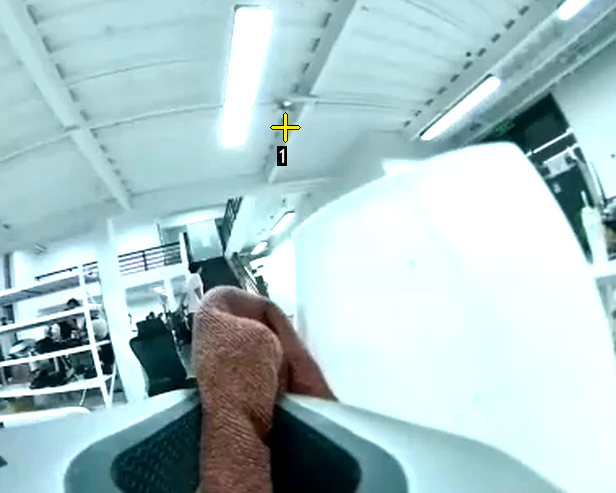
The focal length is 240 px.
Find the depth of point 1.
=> 2.64 m.
